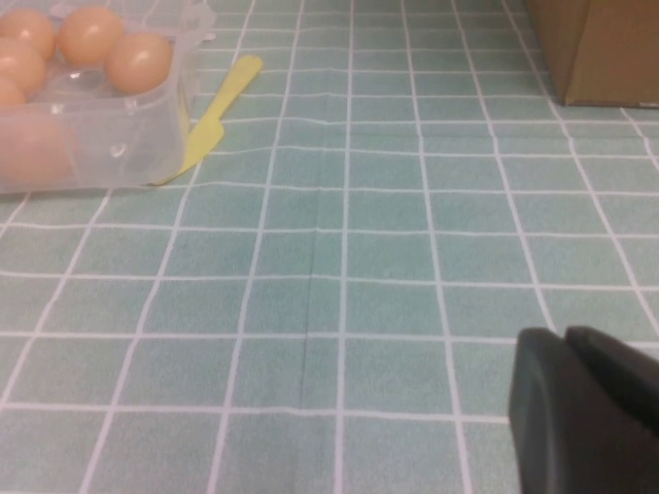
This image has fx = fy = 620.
Guess how far the cardboard box located at x=602, y=46 is from the lens. Answer in cm. Answer in a sentence.
It's about 39.5 centimetres away.

Depth of the surface at x=116, y=104 from the viewer? Answer in cm. Tell me briefly.
Approximately 33.0 centimetres.

For this photo, is the surface at x=584, y=149 or the surface at x=110, y=392 closer to the camera? Tell me briefly.
Closer: the surface at x=110, y=392

Can you tell how far the surface at x=585, y=46 is from the camera? Answer in cm. Answer in a sentence.
I'd estimate 39.7 centimetres.

depth check: the surface at x=304, y=360 vs the surface at x=410, y=480, which is farther
Tell me briefly.
The surface at x=304, y=360, by depth.

Report the depth value at the surface at x=80, y=473. Answer in cm. Tell me briefly.
Close to 23.5 centimetres.

